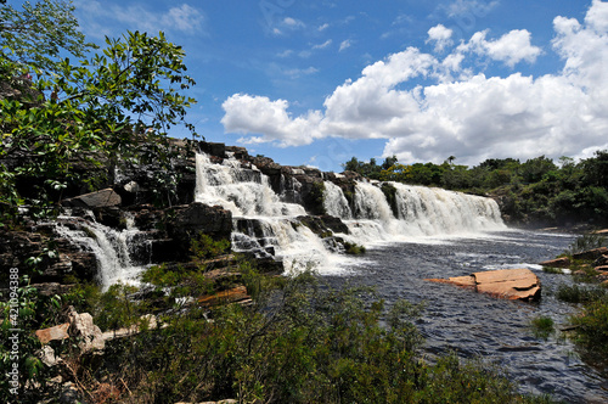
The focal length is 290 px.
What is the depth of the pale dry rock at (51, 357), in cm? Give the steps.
Endpoints: (41, 347), (55, 365)
True size: about 27.7 cm
Apparent size = sqrt((55 - 41)^2 + (365 - 347)^2) = 23 px
Depth = focal length * true size / apparent size = 290 * 27.7 / 23 = 349.3 cm
